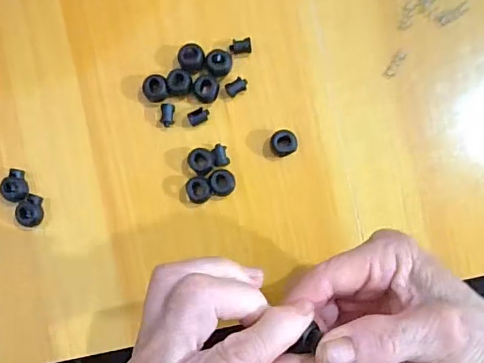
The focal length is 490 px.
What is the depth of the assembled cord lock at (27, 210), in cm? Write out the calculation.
Edge pixels: (29, 193), (29, 228)
Real size ~ 2.4 cm
Size in the image = 228 - 193 = 35 px
Distance = focal length * real size / size in the image = 490 * 2.4 / 35 = 33.6 cm
